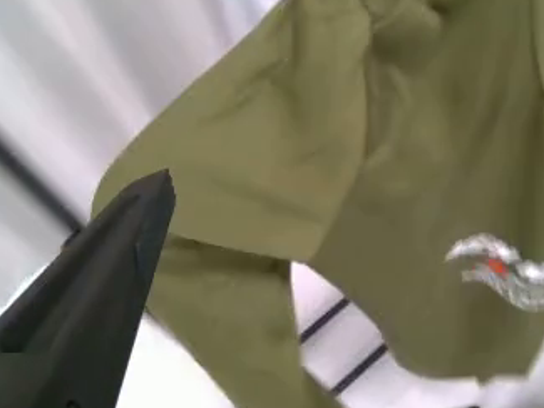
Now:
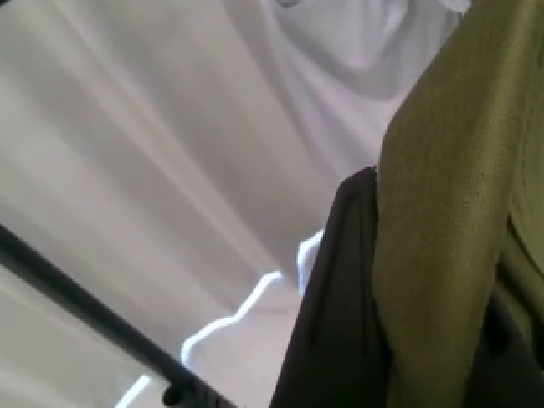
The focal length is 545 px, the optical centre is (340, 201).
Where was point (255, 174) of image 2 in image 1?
[173, 74]
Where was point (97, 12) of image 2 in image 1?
out of view
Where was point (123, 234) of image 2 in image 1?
[27, 119]
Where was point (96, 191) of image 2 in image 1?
[0, 67]
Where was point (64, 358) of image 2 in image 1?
out of view
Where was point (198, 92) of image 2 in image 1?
out of view
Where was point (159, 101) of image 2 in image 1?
out of view
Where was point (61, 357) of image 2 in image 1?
out of view
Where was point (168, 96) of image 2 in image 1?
out of view
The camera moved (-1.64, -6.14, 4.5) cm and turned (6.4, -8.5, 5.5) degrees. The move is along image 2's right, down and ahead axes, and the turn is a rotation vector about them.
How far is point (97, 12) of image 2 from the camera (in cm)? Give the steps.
Match in image 1: out of view, so can't triangulate
Depth ≈ 93.2 cm
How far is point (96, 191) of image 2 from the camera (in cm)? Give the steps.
Match in image 1: (0, 67)
Lens distortion: too large to triangulate
Depth ≈ 111.0 cm
